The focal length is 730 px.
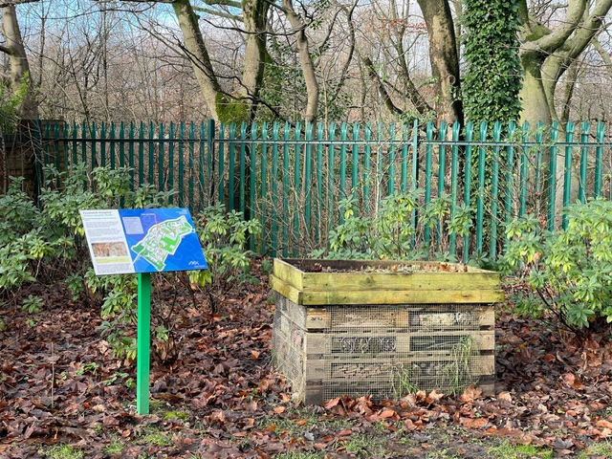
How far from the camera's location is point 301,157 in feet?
32.9

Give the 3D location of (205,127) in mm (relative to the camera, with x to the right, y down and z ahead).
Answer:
(-1366, -1379, 9891)

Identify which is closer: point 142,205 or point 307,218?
point 142,205

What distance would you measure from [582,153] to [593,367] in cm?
387

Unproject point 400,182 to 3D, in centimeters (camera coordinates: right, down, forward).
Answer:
(119, -60, 926)

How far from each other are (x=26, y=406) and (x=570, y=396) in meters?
3.72

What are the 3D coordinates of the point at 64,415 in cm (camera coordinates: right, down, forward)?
(-151, 116, 456)

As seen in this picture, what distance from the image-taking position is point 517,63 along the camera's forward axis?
35.7 feet

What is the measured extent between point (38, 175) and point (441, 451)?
7306 millimetres

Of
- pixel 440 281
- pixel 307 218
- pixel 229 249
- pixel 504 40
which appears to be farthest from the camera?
pixel 504 40

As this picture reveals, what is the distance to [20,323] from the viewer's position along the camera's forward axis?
6.81 metres

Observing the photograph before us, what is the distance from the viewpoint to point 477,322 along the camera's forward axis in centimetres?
507

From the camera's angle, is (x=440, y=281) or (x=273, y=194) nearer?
(x=440, y=281)

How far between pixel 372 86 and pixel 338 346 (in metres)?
12.0

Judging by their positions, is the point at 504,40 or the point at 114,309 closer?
the point at 114,309

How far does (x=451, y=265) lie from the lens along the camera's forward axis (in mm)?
5535

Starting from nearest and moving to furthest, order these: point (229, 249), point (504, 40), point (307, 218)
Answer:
1. point (229, 249)
2. point (307, 218)
3. point (504, 40)

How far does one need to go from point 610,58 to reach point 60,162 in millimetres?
17741

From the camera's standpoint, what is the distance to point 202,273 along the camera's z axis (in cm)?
601

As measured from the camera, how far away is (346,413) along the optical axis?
4.75m

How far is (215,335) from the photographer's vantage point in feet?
21.4

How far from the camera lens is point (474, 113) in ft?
35.6

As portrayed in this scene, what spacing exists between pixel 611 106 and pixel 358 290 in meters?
22.2
